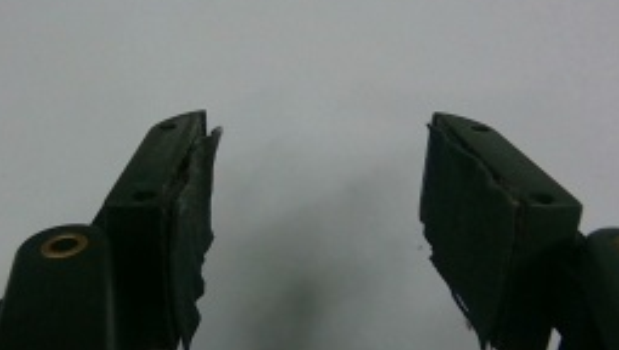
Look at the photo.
* **the surface at (469, 30) to the surface at (447, 74) dist (centimeters):** 2.4
* **lens-to-surface at (246, 6) distance (centimeters):** 19.0
* **the surface at (605, 42) range from camera (centimeters):** 18.7
